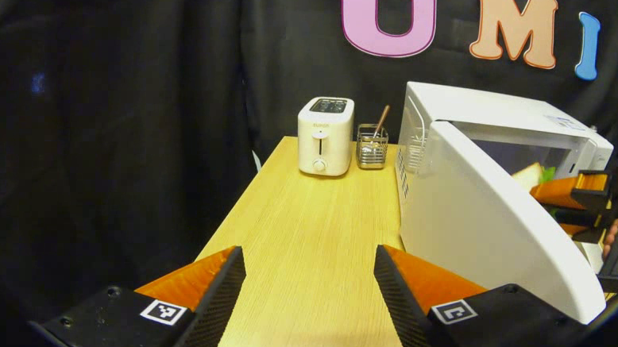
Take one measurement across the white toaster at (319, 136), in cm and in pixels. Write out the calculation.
Actual size: about 12.1 cm
Opposite edges: (297, 135), (352, 138)
Size in the image = sqrt((352 - 297)^2 + (138 - 135)^2) = 55 px
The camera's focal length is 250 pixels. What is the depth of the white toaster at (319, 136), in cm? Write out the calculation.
Distance = focal length * actual size / size in the image = 250 * 12.1 / 55 = 55.0 cm
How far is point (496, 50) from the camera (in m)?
0.541
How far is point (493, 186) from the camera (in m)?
0.176
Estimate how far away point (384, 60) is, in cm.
67.6
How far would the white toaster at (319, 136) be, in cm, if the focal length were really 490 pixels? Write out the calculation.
Distance = focal length * actual size / size in the image = 490 * 12.1 / 55 = 107.8 cm
